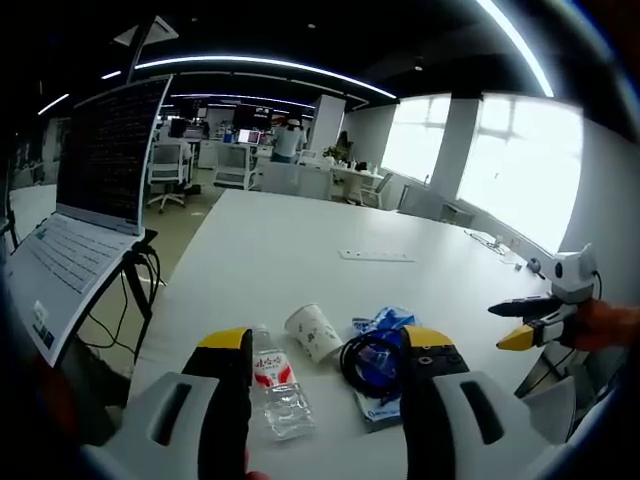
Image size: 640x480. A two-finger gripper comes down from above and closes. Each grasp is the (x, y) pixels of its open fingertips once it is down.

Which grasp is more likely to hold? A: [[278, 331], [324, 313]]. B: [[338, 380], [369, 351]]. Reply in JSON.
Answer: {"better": "A", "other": "misses"}

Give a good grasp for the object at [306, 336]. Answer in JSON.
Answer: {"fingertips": [[294, 346], [336, 327]]}

